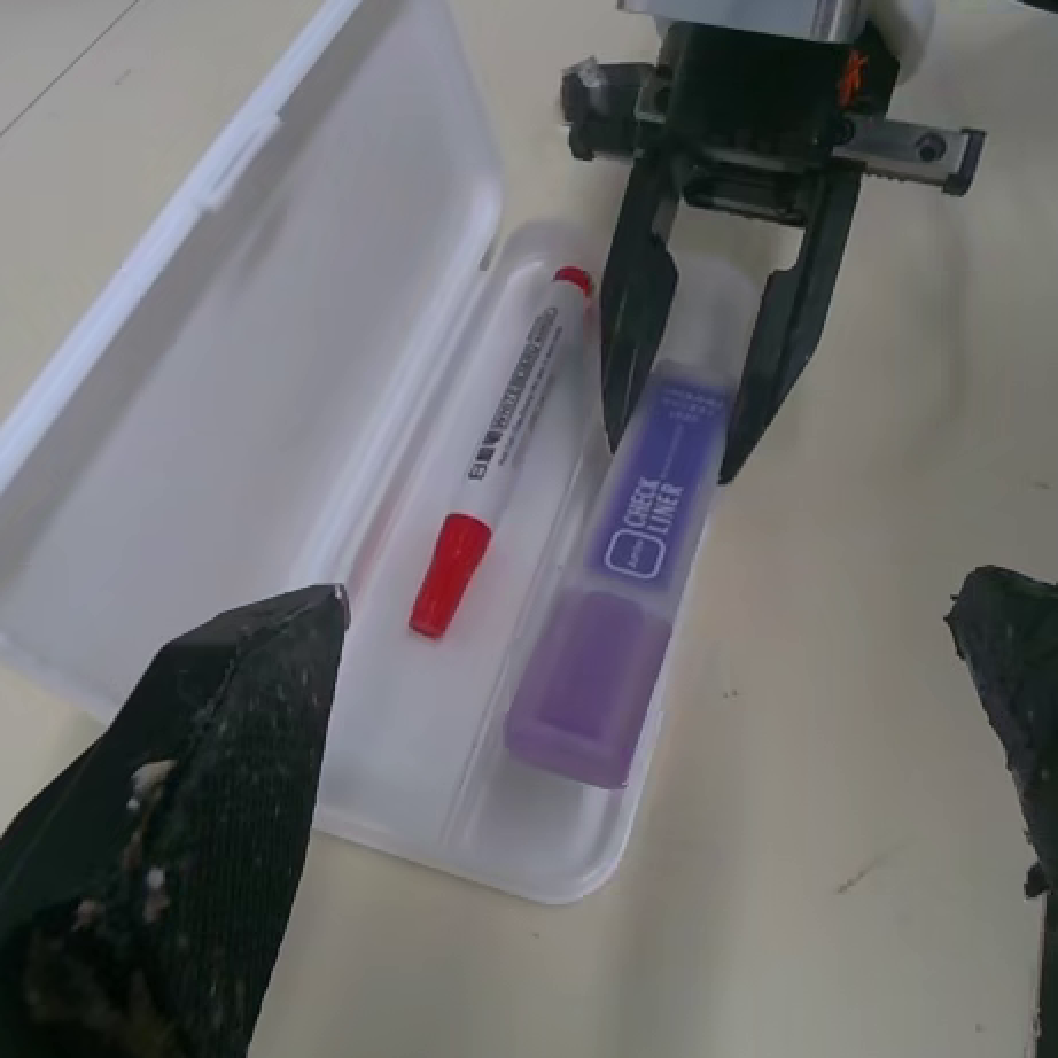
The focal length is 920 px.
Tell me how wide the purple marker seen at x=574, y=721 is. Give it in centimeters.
2.6 centimeters
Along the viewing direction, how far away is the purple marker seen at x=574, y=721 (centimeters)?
19.8 centimeters
